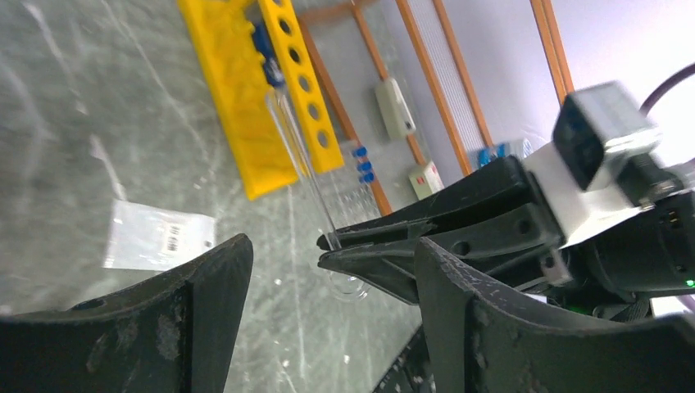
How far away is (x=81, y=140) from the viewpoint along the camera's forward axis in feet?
0.97

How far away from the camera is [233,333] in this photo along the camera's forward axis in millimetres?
126

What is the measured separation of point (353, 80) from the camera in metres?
0.60

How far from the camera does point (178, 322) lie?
0.08 m

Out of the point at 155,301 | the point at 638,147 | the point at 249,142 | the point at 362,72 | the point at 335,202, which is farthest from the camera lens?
the point at 362,72

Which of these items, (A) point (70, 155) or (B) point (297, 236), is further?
(B) point (297, 236)

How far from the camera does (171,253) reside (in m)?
0.34

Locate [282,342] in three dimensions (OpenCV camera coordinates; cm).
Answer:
(-7.5, 16.9, 41.4)

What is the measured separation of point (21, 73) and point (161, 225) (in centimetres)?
15.8

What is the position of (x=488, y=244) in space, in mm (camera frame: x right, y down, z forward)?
(75, 24, 186)

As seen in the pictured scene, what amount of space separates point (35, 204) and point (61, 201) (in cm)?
1.6

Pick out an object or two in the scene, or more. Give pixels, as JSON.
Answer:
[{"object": "tube", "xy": [308, 172]}]

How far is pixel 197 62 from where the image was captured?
0.39 metres

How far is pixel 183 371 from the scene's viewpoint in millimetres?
85

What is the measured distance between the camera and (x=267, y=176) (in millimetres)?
422

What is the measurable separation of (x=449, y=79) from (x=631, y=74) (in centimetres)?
33.0

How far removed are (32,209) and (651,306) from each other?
1.588 feet
